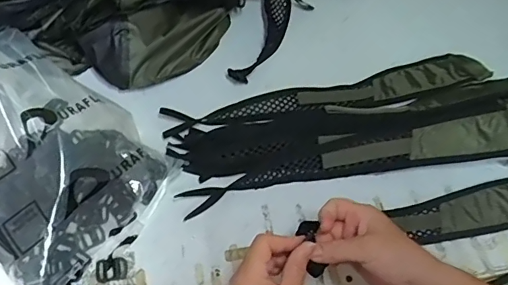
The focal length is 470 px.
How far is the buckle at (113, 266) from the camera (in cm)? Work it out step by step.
Endpoints: (95, 268), (128, 268)
True size ≈ 4.0 cm
Size in pixels = 128 - 95 = 33 px
Depth = focal length × true size / size in pixels = 470 × 4.0 / 33 = 57.0 cm
